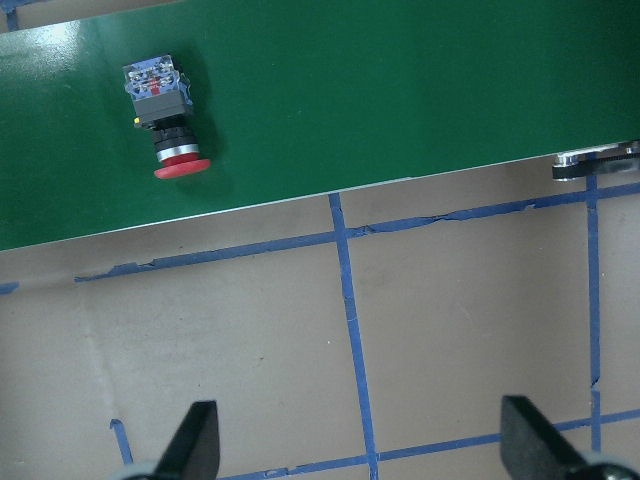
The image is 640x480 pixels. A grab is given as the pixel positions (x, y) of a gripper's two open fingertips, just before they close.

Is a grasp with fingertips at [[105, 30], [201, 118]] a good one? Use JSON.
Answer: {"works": false, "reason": "slips"}

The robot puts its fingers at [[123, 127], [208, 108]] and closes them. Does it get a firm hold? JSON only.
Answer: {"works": true}

